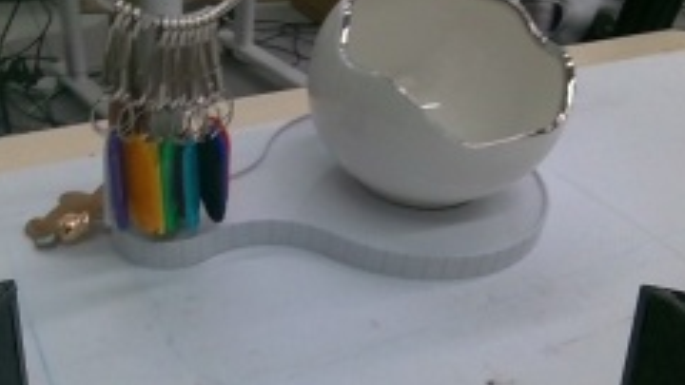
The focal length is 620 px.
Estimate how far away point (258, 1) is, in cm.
264.2
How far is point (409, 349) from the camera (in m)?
0.280
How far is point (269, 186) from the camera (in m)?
0.350
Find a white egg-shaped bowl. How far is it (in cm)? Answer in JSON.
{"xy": [443, 81], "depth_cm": 37.0}
